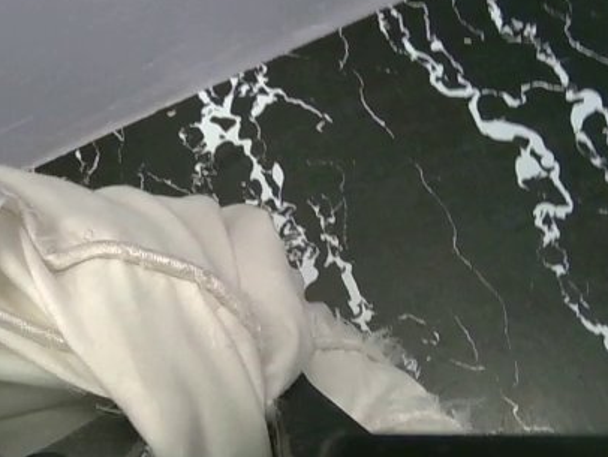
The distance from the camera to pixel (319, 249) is 32.8 cm.
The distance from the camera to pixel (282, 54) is 39.0 cm.
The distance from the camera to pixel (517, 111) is 34.5 cm.
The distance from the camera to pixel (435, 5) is 38.6 cm.
